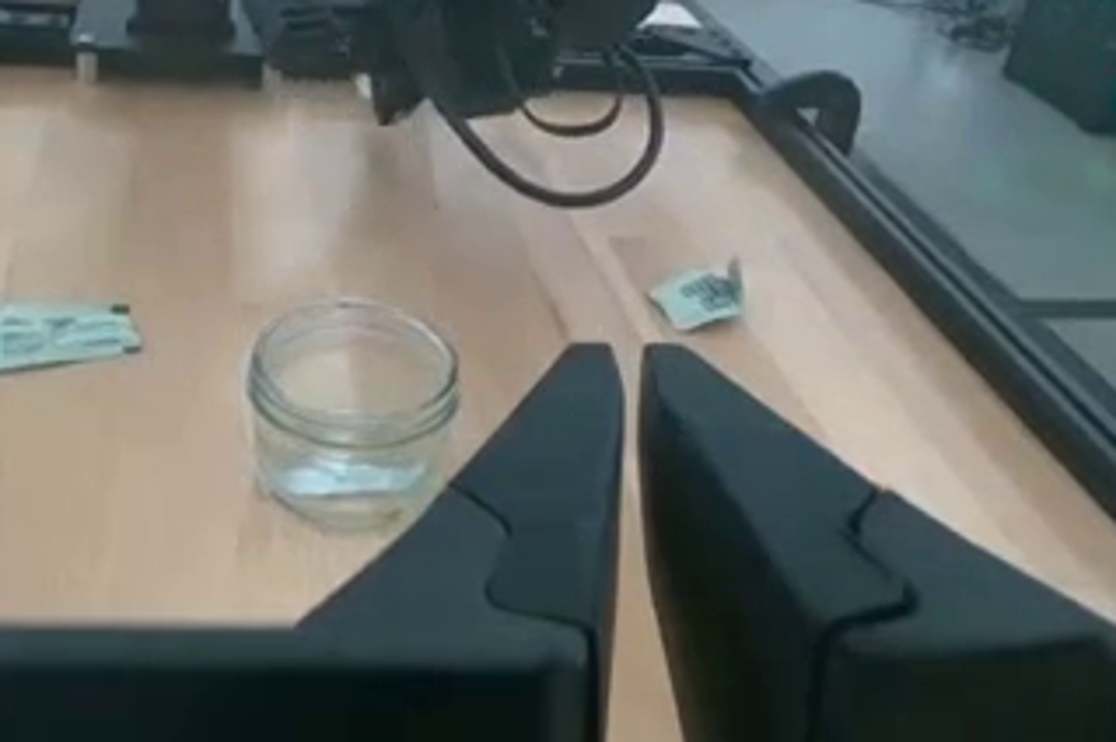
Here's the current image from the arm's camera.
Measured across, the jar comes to 6.5 centimetres.
